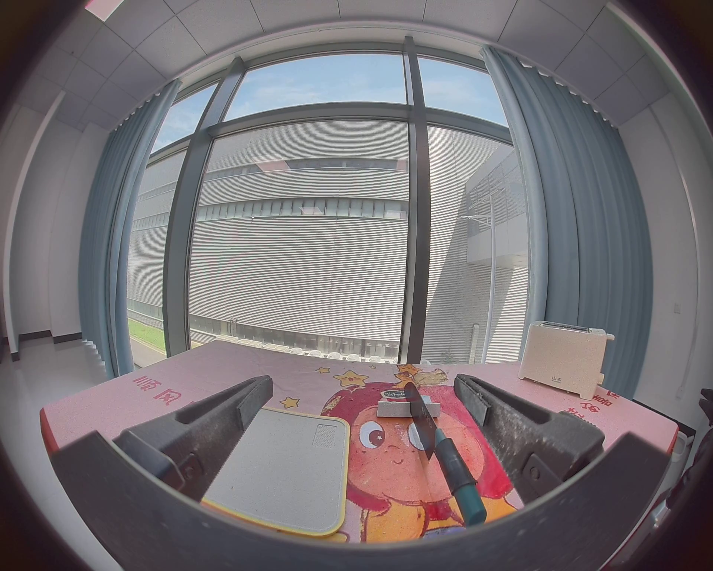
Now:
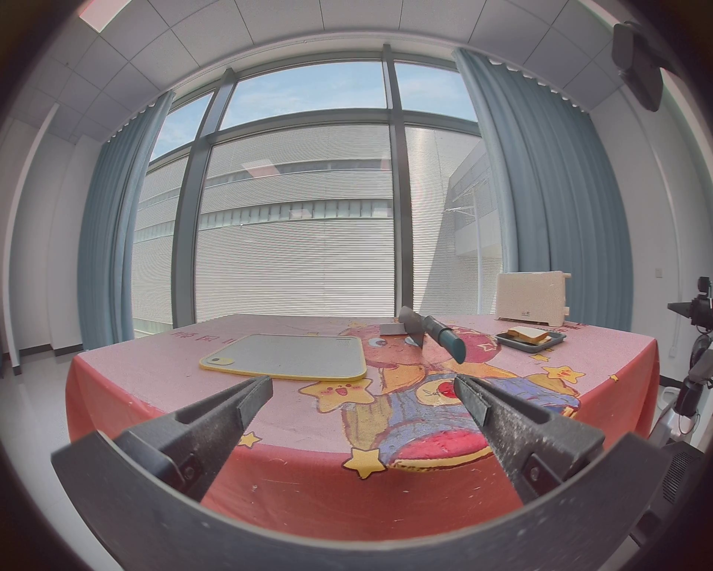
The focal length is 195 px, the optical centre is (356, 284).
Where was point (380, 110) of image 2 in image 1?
[400, 107]
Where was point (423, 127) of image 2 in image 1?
[445, 128]
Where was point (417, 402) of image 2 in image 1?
out of view
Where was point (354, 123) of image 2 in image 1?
[370, 119]
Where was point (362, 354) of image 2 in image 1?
[345, 473]
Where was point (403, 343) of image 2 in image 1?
[405, 442]
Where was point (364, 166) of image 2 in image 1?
[377, 169]
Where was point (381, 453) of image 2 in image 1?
out of view
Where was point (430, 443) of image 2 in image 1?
out of view
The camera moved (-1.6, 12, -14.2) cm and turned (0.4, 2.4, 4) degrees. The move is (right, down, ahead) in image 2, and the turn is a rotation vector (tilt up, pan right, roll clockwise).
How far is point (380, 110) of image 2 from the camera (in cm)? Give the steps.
In image 1: (400, 107)
Lens distortion: too large to triangulate
Depth ≈ 100.3 cm
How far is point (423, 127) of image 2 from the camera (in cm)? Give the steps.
In image 1: (445, 128)
Lens distortion: too large to triangulate
Depth ≈ 103.4 cm
